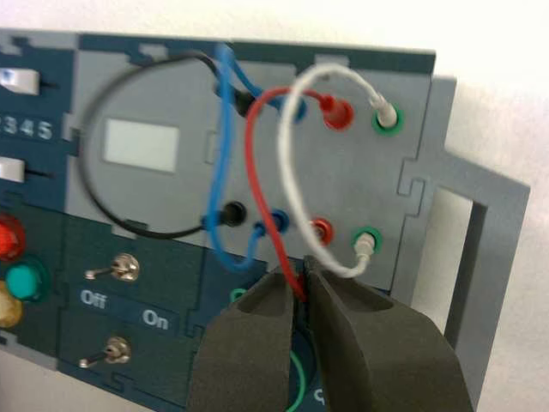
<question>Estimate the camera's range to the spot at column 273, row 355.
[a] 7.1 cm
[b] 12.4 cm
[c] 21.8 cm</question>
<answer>[a] 7.1 cm</answer>
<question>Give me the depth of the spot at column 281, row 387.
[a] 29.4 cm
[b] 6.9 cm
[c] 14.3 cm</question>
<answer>[b] 6.9 cm</answer>
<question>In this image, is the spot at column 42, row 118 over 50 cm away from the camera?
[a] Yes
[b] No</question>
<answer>[b] No</answer>
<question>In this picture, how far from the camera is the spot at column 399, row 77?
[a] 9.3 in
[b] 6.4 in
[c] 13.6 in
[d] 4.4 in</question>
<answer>[b] 6.4 in</answer>
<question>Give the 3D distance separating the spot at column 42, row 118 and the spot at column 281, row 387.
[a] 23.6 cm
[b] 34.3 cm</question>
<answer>[a] 23.6 cm</answer>
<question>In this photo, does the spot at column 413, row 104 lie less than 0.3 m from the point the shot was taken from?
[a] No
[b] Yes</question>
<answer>[b] Yes</answer>
